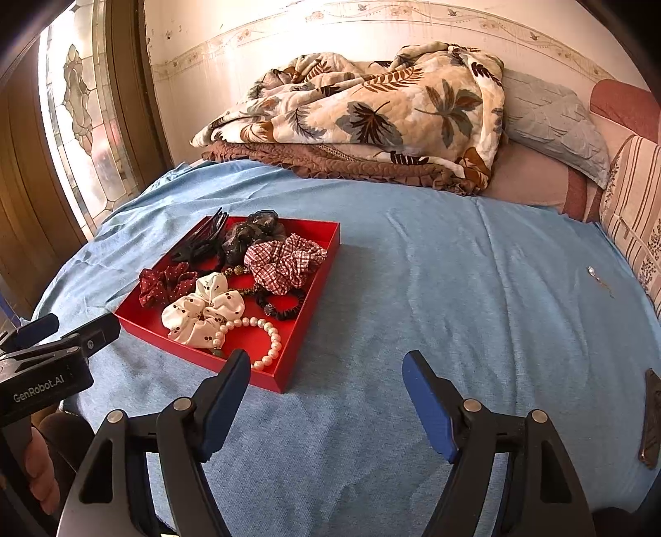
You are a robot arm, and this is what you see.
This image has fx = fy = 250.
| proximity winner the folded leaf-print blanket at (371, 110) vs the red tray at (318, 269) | The red tray. |
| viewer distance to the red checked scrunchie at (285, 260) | 28 centimeters. |
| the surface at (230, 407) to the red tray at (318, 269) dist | 21 centimeters. |
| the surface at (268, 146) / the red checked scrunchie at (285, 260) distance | 49 centimeters. |
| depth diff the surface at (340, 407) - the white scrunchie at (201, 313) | -6 centimeters. |
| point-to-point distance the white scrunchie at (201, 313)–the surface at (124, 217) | 55 centimeters. |
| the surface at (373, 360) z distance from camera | 23 centimeters. |
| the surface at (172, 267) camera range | 30 centimeters. |
